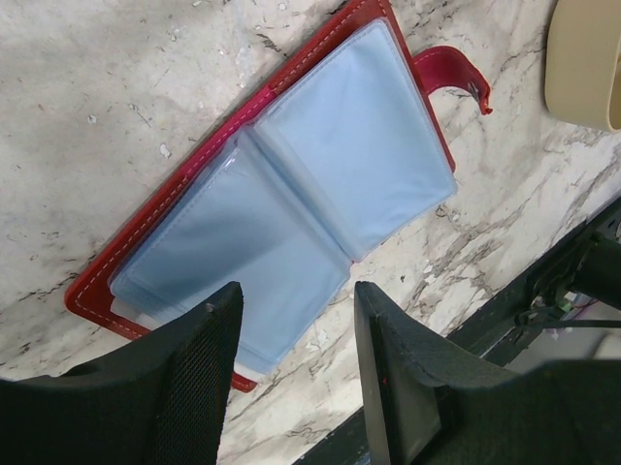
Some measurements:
- How much distance separates the camera from pixel [179, 244]?
A: 298 millimetres B: 144 millimetres
- B
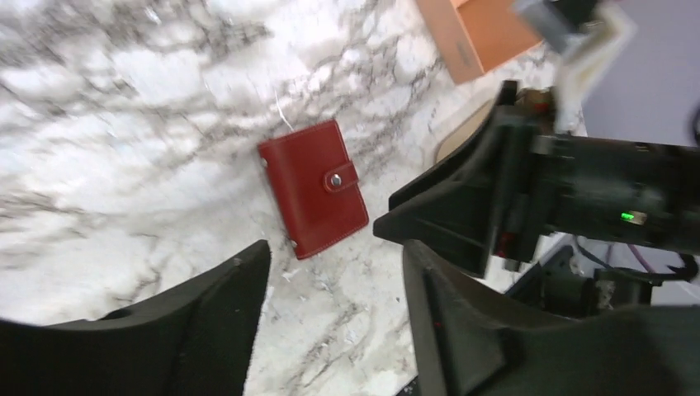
- How much distance separates the camera from pixel [641, 172]?
A: 304 millimetres B: 175 millimetres
- B
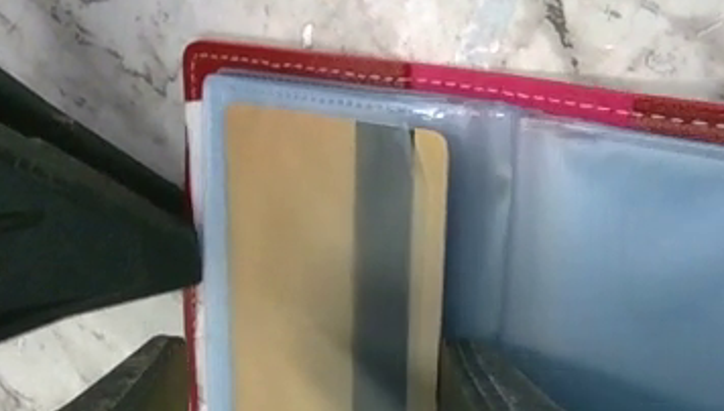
- How much distance separates the camera from pixel [381, 33]?
A: 95 millimetres B: 161 millimetres C: 56 millimetres D: 273 millimetres
- B
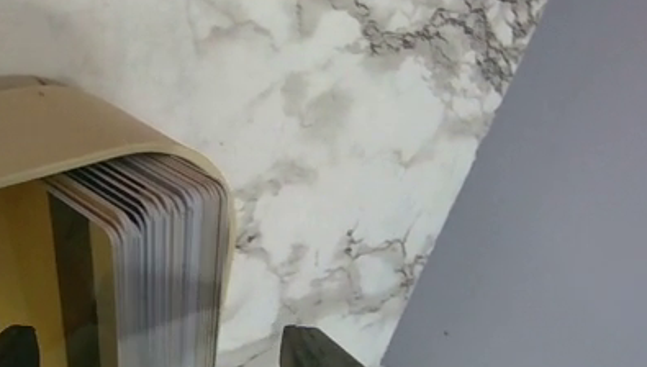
- How much distance separates the camera from pixel [605, 118]?
A: 615 millimetres B: 386 millimetres
- B
